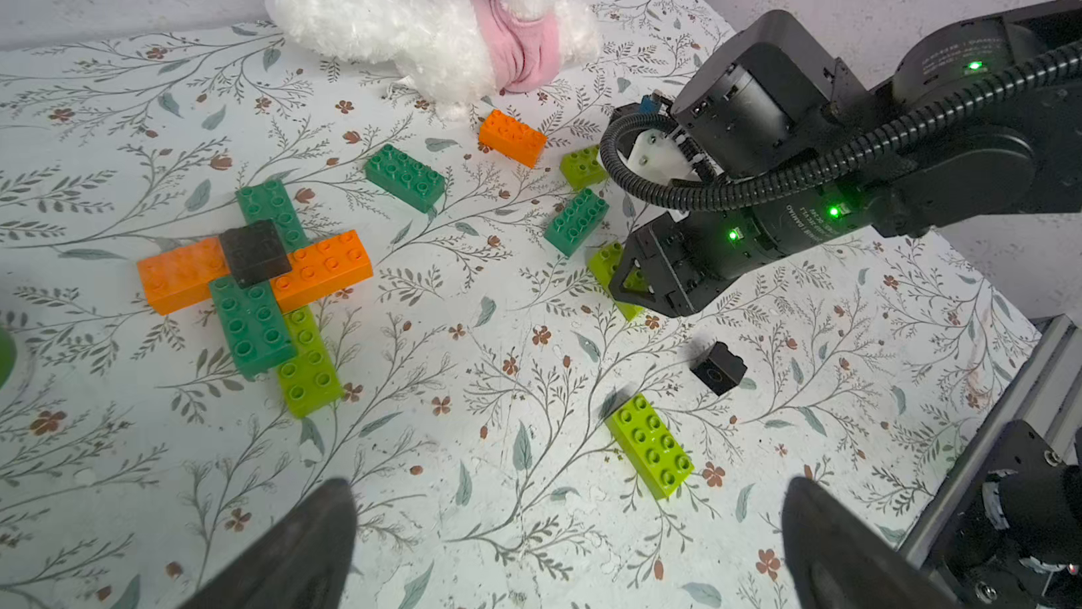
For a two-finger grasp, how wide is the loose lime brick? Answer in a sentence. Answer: The true width of the loose lime brick is 0.037 meters.
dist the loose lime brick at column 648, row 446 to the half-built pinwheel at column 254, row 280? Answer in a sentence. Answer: The vector from the loose lime brick to the half-built pinwheel has a length of 0.297 meters.
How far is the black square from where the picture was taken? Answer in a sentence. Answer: The camera depth at the black square is 0.377 meters.
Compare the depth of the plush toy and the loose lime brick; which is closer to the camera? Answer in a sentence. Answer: Measured from the camera, the closer of the plush toy and the loose lime brick is the loose lime brick.
